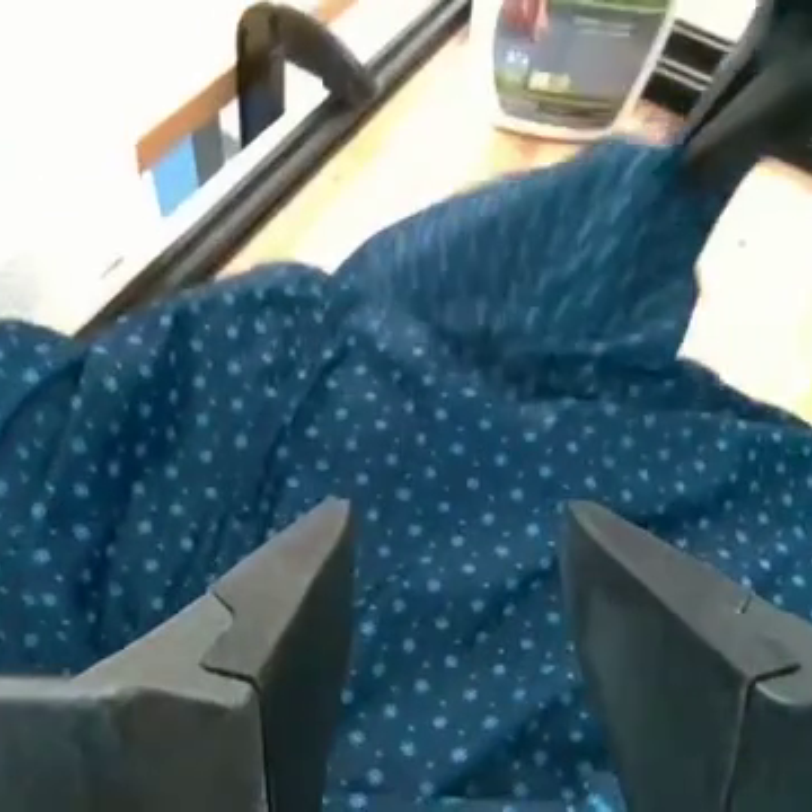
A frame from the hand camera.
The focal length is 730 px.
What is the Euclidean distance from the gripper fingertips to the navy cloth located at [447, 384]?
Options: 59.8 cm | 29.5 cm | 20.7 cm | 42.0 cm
20.7 cm
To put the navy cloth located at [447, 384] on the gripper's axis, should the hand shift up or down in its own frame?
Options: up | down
down
